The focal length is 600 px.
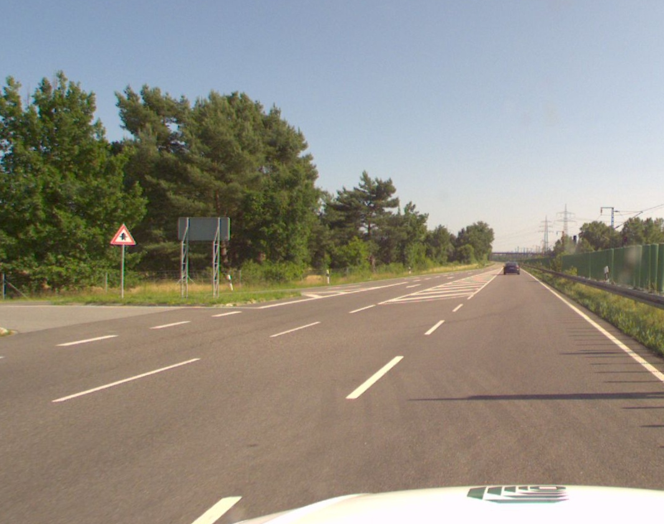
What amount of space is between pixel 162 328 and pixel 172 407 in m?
9.79

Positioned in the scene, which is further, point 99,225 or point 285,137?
point 285,137

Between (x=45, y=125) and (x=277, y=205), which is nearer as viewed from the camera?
(x=45, y=125)

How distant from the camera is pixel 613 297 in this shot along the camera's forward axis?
19.0 m

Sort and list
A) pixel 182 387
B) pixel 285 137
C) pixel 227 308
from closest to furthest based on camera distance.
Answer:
pixel 182 387 → pixel 227 308 → pixel 285 137

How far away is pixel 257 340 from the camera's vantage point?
13.4 meters

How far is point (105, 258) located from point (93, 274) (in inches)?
53.0

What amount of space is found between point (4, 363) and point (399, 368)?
22.5 ft

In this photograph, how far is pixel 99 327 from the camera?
696 inches

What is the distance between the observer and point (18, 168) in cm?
3342

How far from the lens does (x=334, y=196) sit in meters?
80.1

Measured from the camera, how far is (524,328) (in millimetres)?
12983

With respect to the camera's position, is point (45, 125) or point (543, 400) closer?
point (543, 400)

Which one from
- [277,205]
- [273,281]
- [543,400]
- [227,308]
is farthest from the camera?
[277,205]

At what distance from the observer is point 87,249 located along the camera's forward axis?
36.4 m

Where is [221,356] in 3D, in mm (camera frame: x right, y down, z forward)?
(-1681, 1588, 11167)

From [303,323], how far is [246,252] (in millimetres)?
30944

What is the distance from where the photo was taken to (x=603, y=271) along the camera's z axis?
72.8ft

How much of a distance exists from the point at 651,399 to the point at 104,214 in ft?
110

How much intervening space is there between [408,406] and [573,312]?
11987 millimetres

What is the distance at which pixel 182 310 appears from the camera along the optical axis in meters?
22.7

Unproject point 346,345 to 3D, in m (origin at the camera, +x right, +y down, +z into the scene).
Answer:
(0.37, 1.57, 11.76)

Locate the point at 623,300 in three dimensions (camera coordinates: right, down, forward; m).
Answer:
(8.90, 1.23, 17.00)
